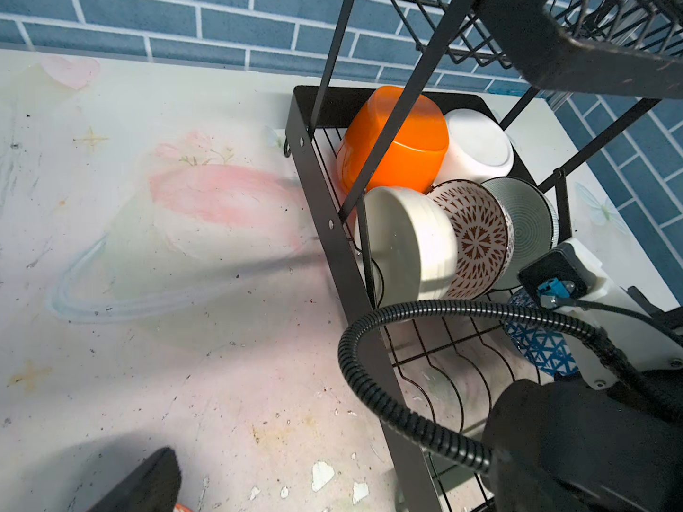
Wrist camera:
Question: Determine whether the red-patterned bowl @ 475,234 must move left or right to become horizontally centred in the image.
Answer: left

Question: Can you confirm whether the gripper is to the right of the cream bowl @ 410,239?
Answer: nope

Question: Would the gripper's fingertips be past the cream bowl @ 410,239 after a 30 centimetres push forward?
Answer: yep

